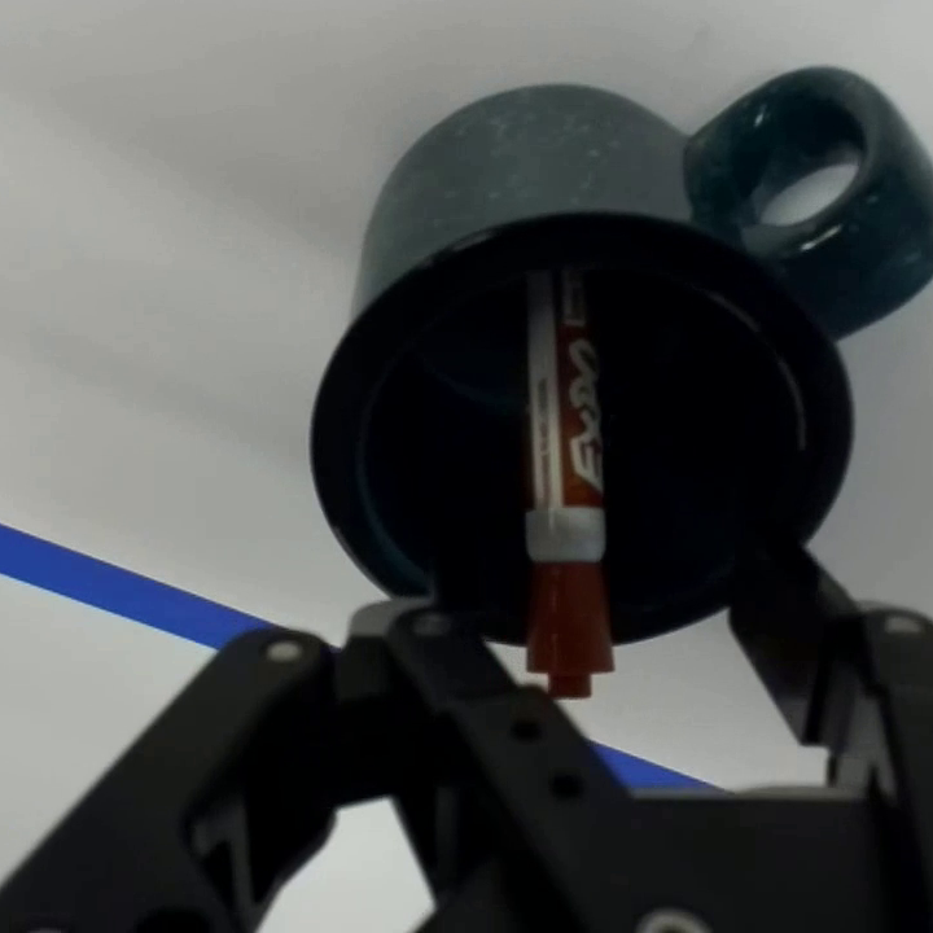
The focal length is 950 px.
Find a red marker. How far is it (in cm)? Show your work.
Pixel: (565, 441)
Endpoints: (531, 486), (603, 482)
Size in pixels = √((603 − 531)² + (486 − 482)²) = 72 px
Physical size ≈ 1.5 cm
Distance = focal length × physical size ÷ size in pixels = 950 × 1.5 ÷ 72 = 19.8 cm
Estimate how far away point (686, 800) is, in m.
0.096
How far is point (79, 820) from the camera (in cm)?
9.0
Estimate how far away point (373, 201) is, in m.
0.246
